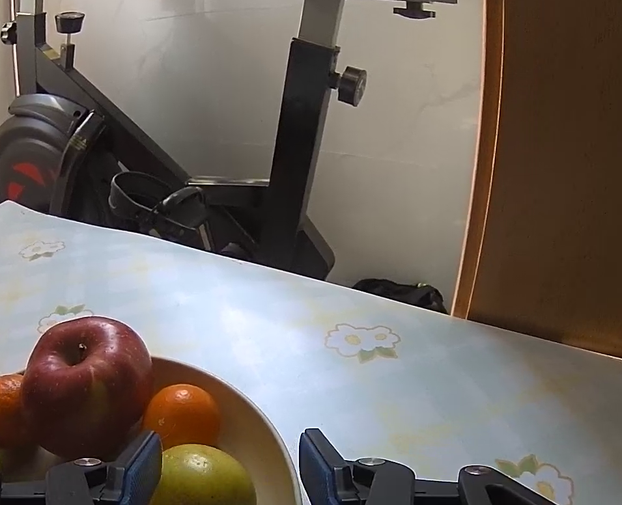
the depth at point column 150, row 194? 64.4 centimetres from the camera.
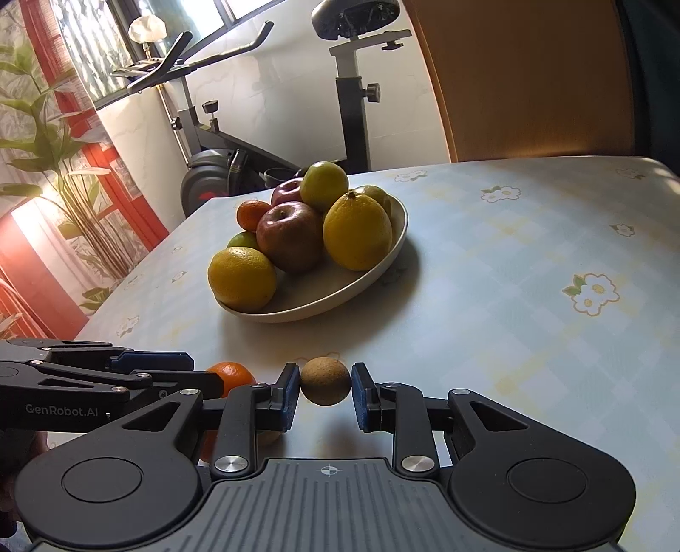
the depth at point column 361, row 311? 23.9 centimetres from the camera.
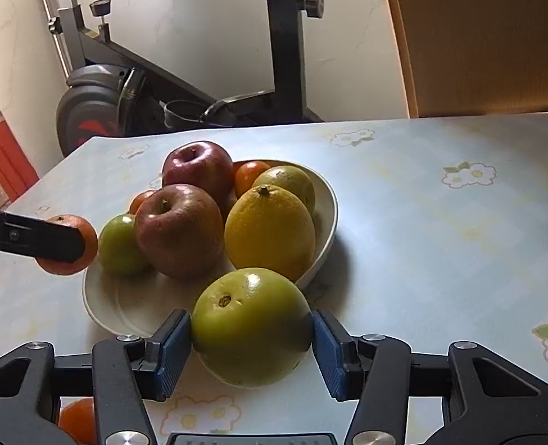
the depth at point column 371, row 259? 26.8 centimetres from the camera.
